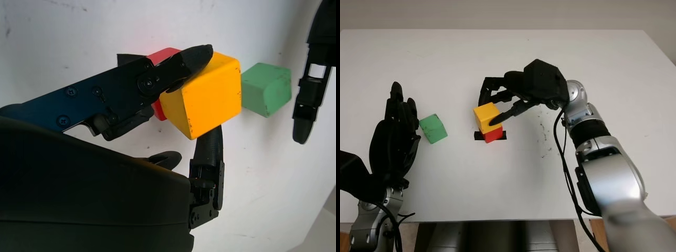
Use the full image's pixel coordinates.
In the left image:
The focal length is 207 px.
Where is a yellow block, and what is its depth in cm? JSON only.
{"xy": [202, 101], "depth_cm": 14.1}
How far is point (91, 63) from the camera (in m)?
0.188
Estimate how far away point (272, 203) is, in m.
0.508
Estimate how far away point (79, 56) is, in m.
0.180
